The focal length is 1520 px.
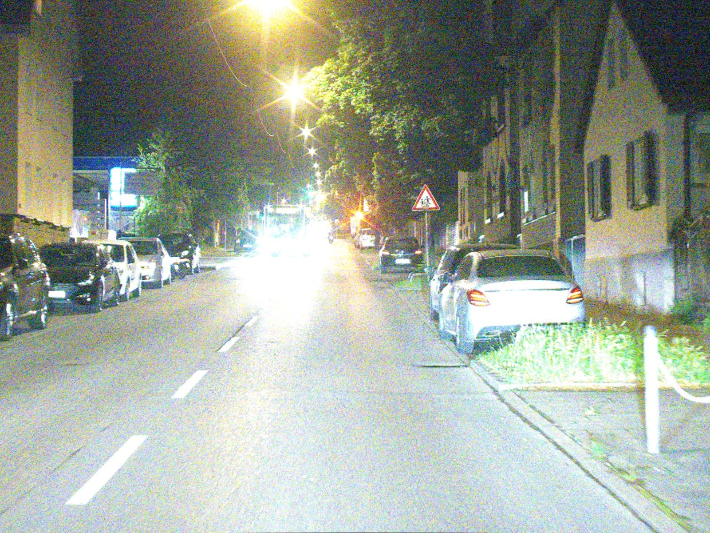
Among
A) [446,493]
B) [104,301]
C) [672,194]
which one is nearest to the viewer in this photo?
[446,493]

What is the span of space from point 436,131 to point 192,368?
25474 mm

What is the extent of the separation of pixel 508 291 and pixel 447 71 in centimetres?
2212

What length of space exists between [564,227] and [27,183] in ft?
49.6

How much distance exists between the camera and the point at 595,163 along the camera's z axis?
127 ft

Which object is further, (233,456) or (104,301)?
(104,301)

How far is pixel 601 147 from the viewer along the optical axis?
1372 inches

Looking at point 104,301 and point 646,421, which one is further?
point 104,301

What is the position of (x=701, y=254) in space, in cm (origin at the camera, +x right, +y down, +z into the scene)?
(603, -20, 2644)

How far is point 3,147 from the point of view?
39.2 metres

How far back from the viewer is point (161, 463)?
10.7m

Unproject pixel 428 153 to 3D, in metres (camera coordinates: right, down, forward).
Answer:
(2.02, -3.08, 41.90)

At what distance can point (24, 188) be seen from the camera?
4306cm

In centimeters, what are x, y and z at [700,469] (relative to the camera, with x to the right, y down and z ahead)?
(233, 136, 1027)

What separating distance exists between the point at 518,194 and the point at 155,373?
37.4 meters

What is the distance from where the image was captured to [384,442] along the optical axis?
12.1 metres

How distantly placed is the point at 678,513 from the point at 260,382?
8.57 metres

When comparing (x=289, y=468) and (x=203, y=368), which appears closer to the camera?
(x=289, y=468)

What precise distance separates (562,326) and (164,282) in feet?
82.9

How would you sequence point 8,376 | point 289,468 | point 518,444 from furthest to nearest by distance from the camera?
point 8,376
point 518,444
point 289,468

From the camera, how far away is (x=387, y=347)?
2254cm

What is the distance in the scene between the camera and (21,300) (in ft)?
77.3

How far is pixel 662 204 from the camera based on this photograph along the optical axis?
28.2 m
